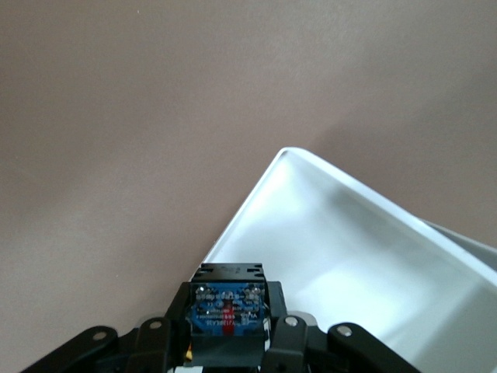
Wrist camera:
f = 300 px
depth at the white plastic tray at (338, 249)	244mm
